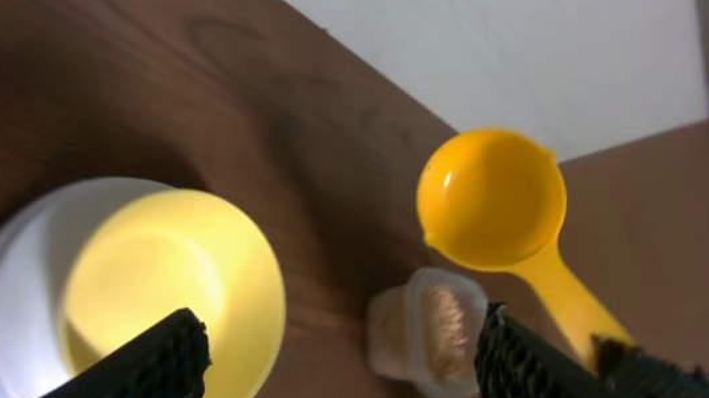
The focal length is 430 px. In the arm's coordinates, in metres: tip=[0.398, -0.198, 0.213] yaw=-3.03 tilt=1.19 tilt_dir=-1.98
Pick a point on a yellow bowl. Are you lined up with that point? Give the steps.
Yellow bowl: at (178, 253)
Where the gripper would land if lowered vertically: (40, 368)
Offset right in the picture ≈ 0.053 m
Offset up in the picture ≈ 0.067 m
Picture right, in the arm's axes = (cos(yaw), sin(yaw)) = (cos(-3.03), sin(-3.03)) = (-0.994, -0.111)
Picture up, in the arm's axes = (-sin(yaw), cos(yaw)) = (0.111, -0.994)
Move = offset right × picture right + offset up × picture up = 0.053 × (-0.994, -0.111) + 0.067 × (0.111, -0.994) = (-0.045, -0.072) m
Target = tip + move = (0.398, -0.198) + (-0.045, -0.072) = (0.353, -0.270) m
Length of the move = √((-0.045)² + (-0.072)²) = 0.085 m
Lined up (within 0.02 m)? 0.085 ≥ 0.02, so no
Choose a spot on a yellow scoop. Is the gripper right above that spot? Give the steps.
Yellow scoop: at (492, 197)
Where the gripper would land if lowered vertically: (40, 368)
Offset right in the picture ≈ 0.111 m
Offset up in the picture ≈ 0.076 m
Picture right, in the arm's axes = (cos(yaw), sin(yaw)) = (cos(-3.03), sin(-3.03)) = (-0.994, -0.111)
Picture up, in the arm's axes = (-sin(yaw), cos(yaw)) = (0.111, -0.994)
Move = offset right × picture right + offset up × picture up = 0.111 × (-0.994, -0.111) + 0.076 × (0.111, -0.994) = (-0.102, -0.088) m
Target = tip + move = (0.398, -0.198) + (-0.102, -0.088) = (0.296, -0.286) m
Length of the move = √((-0.102)² + (-0.088)²) = 0.135 m
Lined up (within 0.02 m)? 0.135 ≥ 0.02, so no
